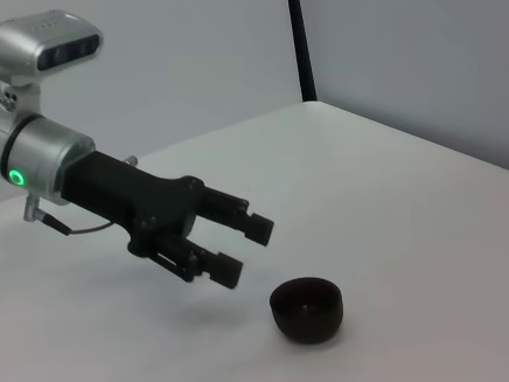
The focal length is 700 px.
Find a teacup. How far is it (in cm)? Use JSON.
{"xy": [307, 308], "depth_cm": 51.1}
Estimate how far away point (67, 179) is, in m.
0.515
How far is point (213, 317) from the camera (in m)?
0.556
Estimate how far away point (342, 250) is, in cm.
60.9
